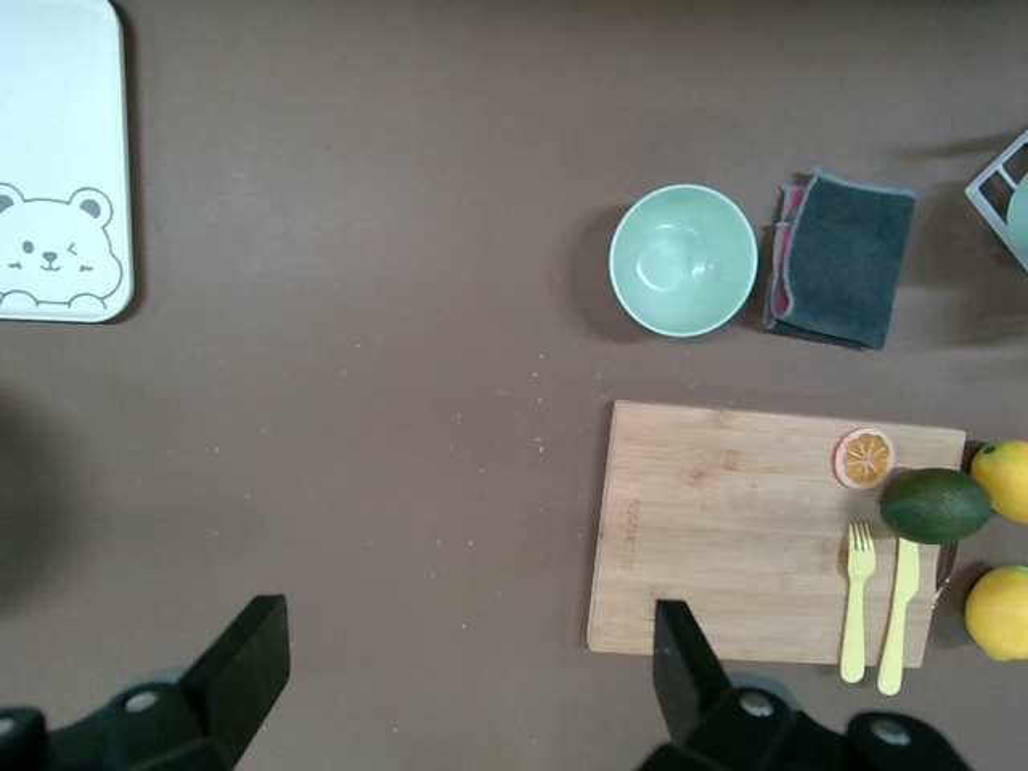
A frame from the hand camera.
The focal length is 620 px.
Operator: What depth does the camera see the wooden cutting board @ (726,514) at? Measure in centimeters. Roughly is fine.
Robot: Estimated at 57 centimeters.
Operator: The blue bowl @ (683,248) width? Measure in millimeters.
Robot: Best guess: 117 millimeters.
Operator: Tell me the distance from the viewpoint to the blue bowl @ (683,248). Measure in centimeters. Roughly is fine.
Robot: 53 centimeters, roughly.
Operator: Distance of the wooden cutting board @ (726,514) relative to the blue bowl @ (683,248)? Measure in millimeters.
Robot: Close to 245 millimeters.
